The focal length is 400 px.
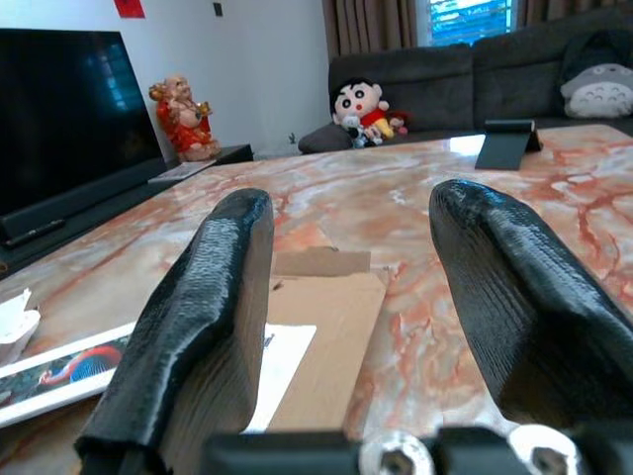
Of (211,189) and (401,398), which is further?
(211,189)

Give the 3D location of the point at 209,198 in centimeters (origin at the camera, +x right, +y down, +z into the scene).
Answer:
(-19.9, -6.5, 76.5)

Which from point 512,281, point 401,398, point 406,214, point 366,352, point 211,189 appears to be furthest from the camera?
point 211,189

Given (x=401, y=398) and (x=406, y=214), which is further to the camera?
(x=406, y=214)

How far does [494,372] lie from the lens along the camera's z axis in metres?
0.07

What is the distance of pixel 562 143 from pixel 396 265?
0.46 meters

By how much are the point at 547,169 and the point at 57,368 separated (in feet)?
2.00

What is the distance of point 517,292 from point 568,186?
52.5 centimetres

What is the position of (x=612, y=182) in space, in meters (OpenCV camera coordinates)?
(0.362, -0.061, 0.482)

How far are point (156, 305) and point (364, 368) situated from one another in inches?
9.35

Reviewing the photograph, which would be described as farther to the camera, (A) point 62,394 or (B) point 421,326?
(B) point 421,326

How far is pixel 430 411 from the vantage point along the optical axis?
23.4cm

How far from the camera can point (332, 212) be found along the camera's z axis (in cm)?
56.7

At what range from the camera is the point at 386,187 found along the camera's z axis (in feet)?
2.03

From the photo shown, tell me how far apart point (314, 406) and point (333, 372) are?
0.092ft

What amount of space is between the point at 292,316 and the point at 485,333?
25.9 centimetres

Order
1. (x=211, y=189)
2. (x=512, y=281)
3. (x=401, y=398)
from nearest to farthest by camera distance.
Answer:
(x=512, y=281) → (x=401, y=398) → (x=211, y=189)

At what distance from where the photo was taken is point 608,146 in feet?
2.00

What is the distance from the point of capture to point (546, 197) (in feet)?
1.57

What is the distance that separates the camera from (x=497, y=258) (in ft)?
0.21

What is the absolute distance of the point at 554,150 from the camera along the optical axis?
63.5 centimetres

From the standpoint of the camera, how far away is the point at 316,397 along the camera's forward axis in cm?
23.8

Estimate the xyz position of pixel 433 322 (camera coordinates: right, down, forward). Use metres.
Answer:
(0.092, 0.068, 0.306)
